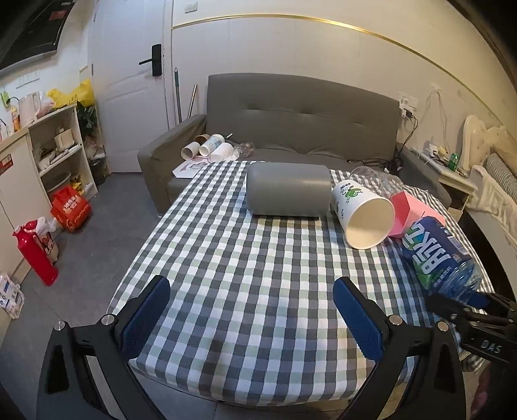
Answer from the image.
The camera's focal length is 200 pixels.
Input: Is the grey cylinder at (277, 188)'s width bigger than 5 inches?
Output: No.
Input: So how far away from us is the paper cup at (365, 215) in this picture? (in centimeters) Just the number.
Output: 20.7
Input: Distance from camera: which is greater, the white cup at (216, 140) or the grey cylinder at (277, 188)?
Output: white cup
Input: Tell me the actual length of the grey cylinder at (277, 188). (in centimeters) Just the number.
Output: 10.1
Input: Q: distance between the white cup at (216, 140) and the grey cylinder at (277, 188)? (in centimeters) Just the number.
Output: 85.6
